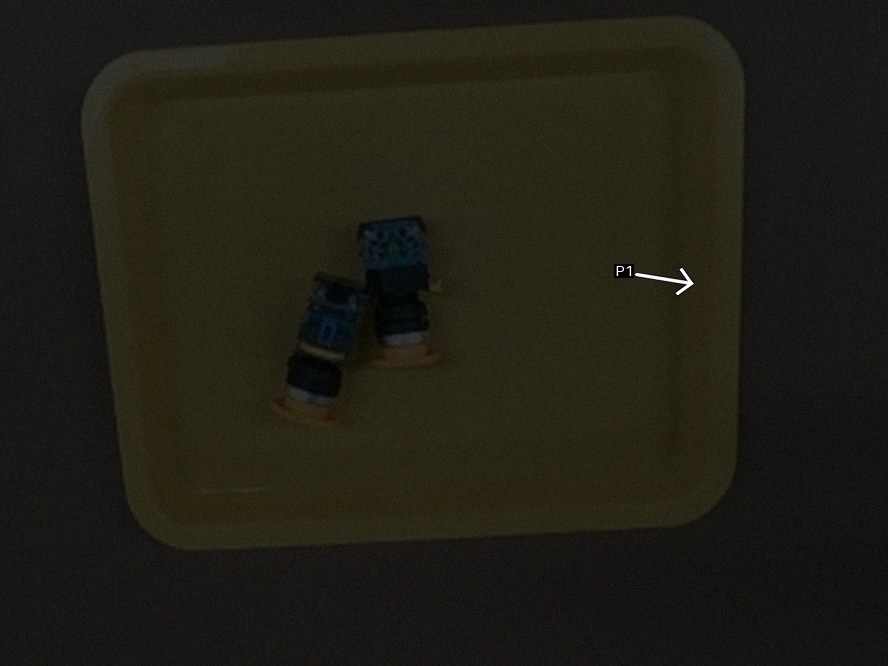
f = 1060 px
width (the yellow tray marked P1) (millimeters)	335
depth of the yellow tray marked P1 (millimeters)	566
